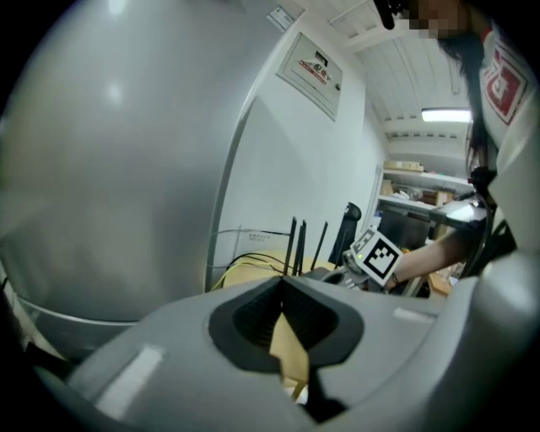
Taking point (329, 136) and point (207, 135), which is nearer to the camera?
point (207, 135)

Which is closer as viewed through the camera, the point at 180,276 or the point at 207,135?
the point at 207,135

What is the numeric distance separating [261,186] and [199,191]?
393mm

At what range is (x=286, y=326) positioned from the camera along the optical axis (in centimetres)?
21.5

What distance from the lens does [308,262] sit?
58.1cm

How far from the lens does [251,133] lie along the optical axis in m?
0.47

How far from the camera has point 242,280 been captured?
33.4cm

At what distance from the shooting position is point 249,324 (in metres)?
0.06

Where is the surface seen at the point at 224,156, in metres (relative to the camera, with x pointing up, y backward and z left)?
(0.091, -0.180, 0.076)

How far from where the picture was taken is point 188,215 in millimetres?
169

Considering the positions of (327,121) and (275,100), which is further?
(327,121)

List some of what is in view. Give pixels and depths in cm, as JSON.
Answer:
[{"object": "antennas", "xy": [299, 245], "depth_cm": 24.4}]

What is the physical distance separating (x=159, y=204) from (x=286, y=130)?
23.32 inches

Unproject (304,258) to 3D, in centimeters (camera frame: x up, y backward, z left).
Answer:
(-22.3, -61.8, -15.4)

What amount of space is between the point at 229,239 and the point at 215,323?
1.710ft

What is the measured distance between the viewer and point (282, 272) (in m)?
0.43

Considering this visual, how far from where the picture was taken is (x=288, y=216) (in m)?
0.66

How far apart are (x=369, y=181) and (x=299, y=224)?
1.54 metres
